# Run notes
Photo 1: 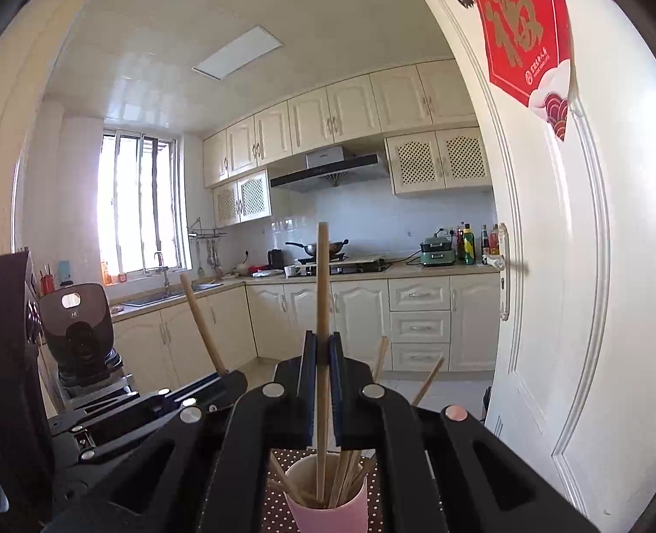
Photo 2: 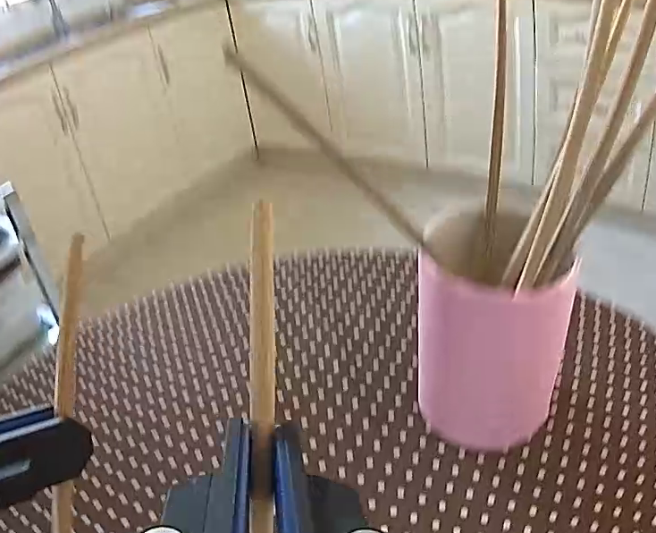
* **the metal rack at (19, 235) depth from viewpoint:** 0.8m
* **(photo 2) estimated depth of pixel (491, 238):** 0.3m
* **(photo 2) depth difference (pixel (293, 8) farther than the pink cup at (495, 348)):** 1.6m
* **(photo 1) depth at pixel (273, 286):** 2.0m
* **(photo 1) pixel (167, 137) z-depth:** 2.0m
